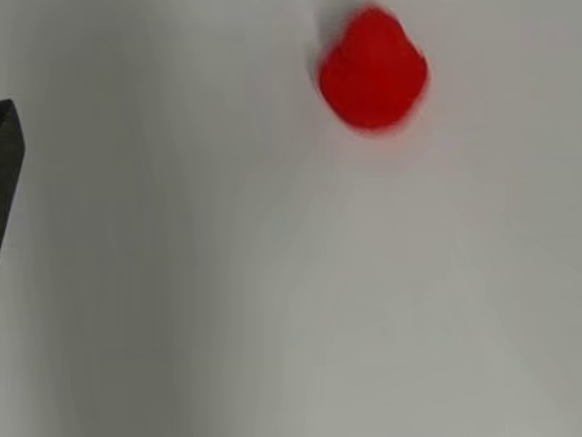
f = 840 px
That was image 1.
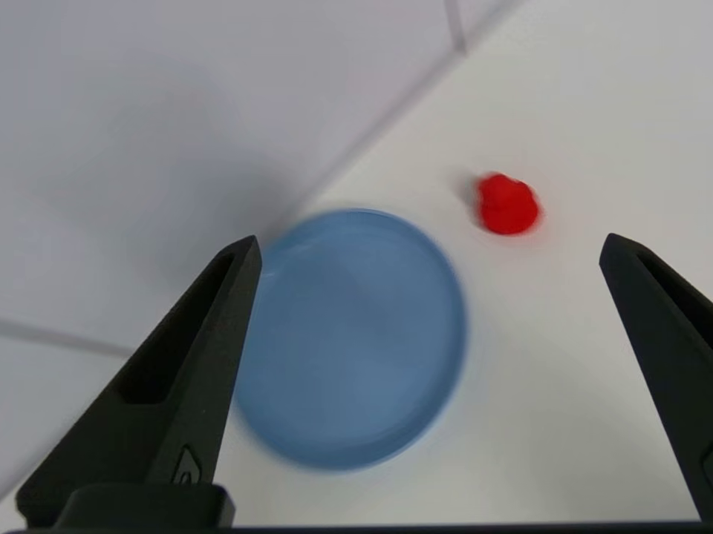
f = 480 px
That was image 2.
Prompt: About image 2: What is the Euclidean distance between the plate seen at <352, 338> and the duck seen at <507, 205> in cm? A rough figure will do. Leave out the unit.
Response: 16

